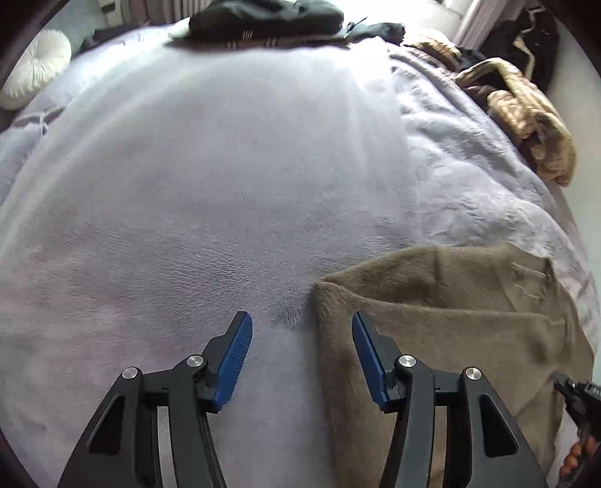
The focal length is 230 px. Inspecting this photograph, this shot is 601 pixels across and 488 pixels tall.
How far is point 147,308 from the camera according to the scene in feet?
0.393

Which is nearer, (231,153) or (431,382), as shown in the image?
(431,382)

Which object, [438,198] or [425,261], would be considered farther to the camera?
[438,198]

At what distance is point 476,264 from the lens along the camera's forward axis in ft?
0.564

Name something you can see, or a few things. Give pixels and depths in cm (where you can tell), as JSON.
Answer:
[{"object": "pale lilac blanket", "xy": [225, 187], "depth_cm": 15.9}, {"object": "tan fuzzy sweater", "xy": [443, 319], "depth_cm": 14.8}, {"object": "beige quilted garment", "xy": [526, 112]}, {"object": "white round cushion", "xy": [33, 67]}]

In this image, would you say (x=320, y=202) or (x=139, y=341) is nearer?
(x=139, y=341)

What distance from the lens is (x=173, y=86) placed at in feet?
0.623

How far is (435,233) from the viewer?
18.6 cm

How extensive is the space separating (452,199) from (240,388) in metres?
0.251

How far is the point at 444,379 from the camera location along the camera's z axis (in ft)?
0.223

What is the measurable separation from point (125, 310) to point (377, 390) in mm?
148

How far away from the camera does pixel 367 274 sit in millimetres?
154

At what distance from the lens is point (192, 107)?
7.05 inches

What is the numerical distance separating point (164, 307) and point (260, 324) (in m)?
0.062

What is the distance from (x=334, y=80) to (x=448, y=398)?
0.352 m

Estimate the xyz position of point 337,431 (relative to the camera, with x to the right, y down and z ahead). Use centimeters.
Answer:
(2.1, 10.6, 11.0)

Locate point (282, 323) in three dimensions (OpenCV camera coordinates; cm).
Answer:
(-1.2, 4.1, 13.7)

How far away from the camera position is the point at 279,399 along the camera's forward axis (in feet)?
0.389
